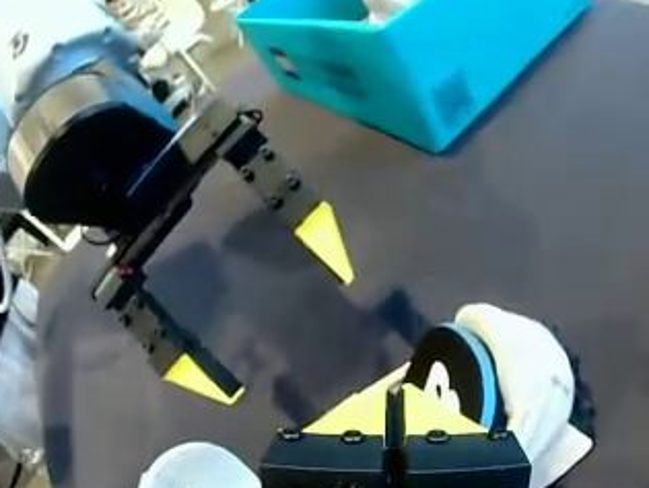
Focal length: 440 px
What distance is the spot at pixel <95, 256> from the camera at?
Answer:
70.8 centimetres
For this image, determine the depth of the spot at pixel <275, 233>.
Answer:
45.6 centimetres
distance camera the spot at pixel <485, 136>
Answer:
37.4 centimetres
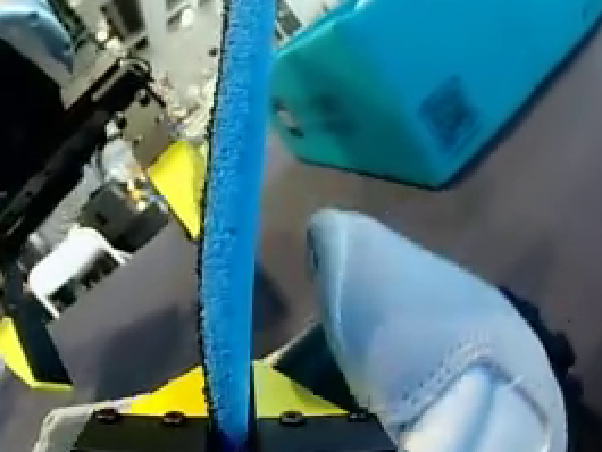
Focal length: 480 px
What distance is the spot at pixel <310, 60> from the camera at?
Answer:
37.0 centimetres
For this image, determine the depth of the spot at pixel <541, 298>.
Answer:
19.9 centimetres
distance camera the spot at pixel <112, 94>
Answer:
18.9 centimetres
